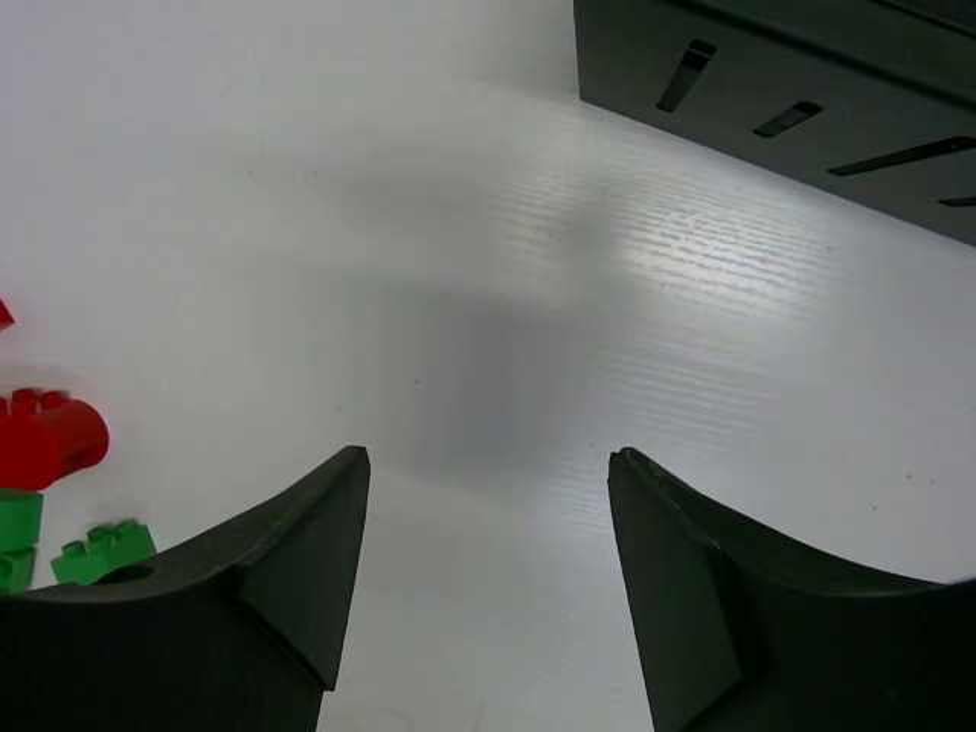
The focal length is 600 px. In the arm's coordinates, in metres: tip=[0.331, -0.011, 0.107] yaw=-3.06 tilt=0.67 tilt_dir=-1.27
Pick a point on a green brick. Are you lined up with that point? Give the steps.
Green brick: at (16, 563)
Spot straight below the gripper: (535, 367)
Offset right in the picture ≈ -0.280 m
Offset up in the picture ≈ -0.116 m
Picture right, in the arm's axes = (cos(yaw), sin(yaw)) = (cos(-3.06), sin(-3.06)) = (-0.997, -0.082)
Picture up, in the arm's axes = (-sin(yaw), cos(yaw)) = (0.082, -0.997)
Move = offset right * picture right + offset up * picture up = -0.280 * (-0.997, -0.082) + (-0.116) * (0.082, -0.997) = (0.270, 0.139) m
Target = tip + move = (0.331, -0.011) + (0.270, 0.139) = (0.601, 0.128) m
Distance to move = sqrt(0.270^2 + 0.139^2) = 0.304 m
Lined up (within 0.02 m)? 0.304 >= 0.02, so no
